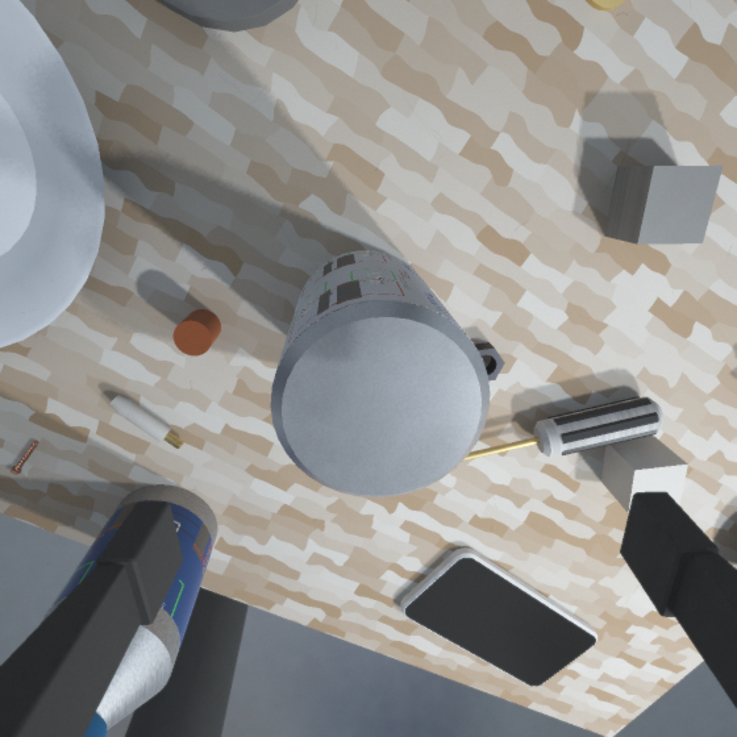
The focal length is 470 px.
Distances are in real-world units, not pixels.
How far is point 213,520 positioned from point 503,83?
0.29 m

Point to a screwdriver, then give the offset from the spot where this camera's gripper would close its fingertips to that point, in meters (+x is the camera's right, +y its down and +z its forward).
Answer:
[590, 428], offset (0.119, 0.000, 0.166)

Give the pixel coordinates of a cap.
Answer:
[198,332]

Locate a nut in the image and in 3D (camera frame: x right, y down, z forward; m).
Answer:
(495, 359), at (0.070, -0.005, 0.259)

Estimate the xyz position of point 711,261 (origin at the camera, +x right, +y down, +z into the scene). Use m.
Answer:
(0.186, -0.058, 0.256)

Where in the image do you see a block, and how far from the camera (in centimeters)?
(662,203), 21.3 centimeters

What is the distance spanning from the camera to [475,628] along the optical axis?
1.124 ft

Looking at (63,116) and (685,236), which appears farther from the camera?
(685,236)

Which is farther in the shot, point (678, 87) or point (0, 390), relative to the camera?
point (0, 390)

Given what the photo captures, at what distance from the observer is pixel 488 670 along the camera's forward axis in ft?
1.23

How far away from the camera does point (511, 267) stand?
0.821 feet

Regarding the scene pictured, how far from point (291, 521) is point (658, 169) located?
277mm

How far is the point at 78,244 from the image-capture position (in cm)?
21.5

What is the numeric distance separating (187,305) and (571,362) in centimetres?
21.7

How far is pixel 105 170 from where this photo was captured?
22.1 centimetres

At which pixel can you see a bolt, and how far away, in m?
(24, 458), 0.273 m

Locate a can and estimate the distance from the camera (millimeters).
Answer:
[377,381], 150 millimeters

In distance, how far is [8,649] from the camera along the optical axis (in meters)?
1.40

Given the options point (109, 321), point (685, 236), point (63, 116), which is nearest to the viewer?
point (63, 116)

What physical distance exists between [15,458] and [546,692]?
43.1 cm

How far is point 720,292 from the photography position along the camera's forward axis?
0.862 ft

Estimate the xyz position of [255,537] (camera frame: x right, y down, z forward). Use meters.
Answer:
(-0.074, 0.111, 0.309)

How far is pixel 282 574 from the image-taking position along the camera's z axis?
323 millimetres
